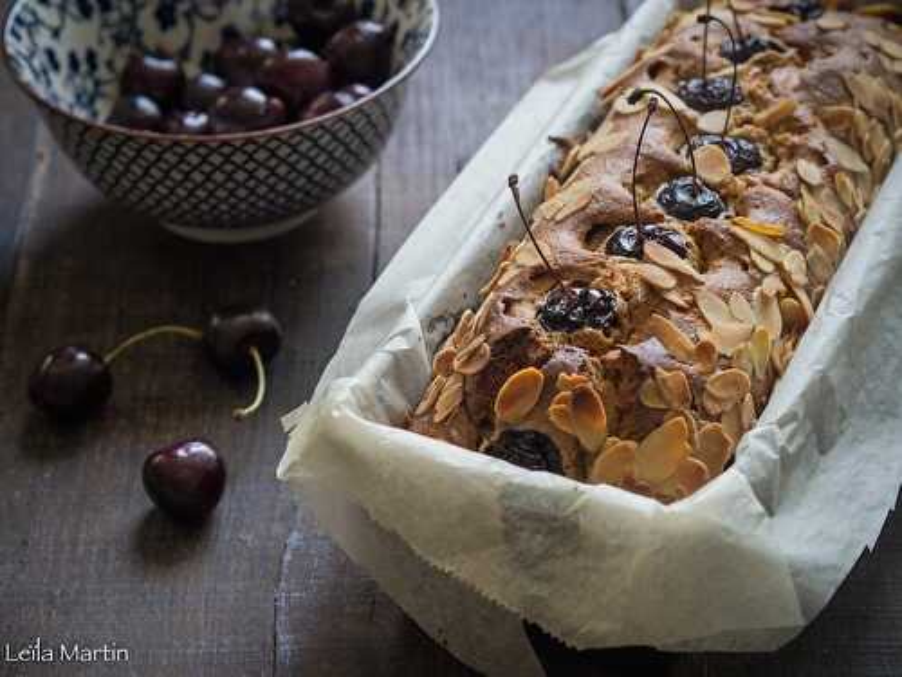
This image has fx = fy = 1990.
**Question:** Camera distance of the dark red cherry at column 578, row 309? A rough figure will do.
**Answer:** Around 22 inches.

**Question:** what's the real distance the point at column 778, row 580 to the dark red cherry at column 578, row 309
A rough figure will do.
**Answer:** Somewhere around 4 inches.

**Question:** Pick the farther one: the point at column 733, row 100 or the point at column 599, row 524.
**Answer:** The point at column 733, row 100 is further.

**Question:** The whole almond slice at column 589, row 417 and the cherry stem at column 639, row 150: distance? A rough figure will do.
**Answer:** Just about 4 inches.

